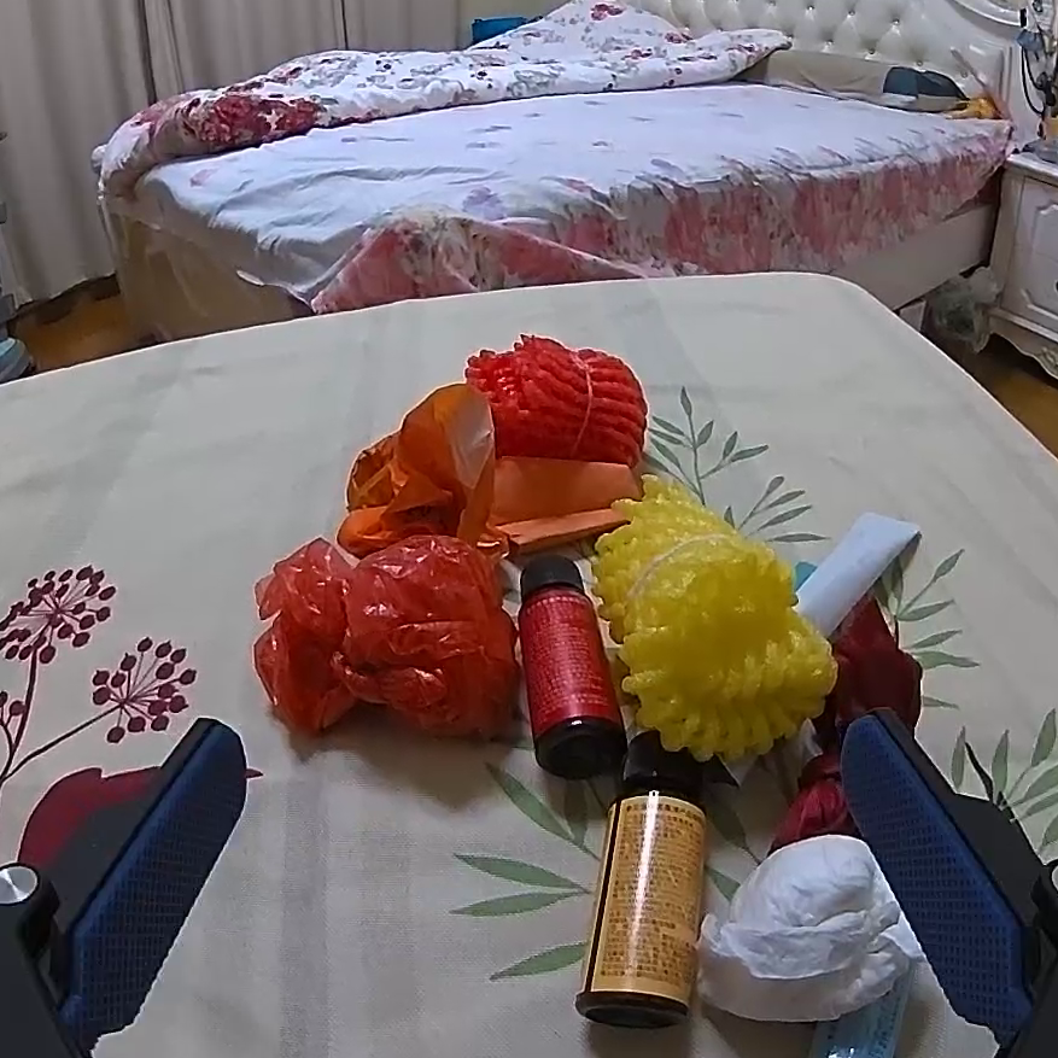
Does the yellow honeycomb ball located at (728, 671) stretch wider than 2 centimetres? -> yes
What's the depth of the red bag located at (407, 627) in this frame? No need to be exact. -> 18 centimetres from the camera.
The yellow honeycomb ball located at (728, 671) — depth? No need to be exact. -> That's 17 centimetres.
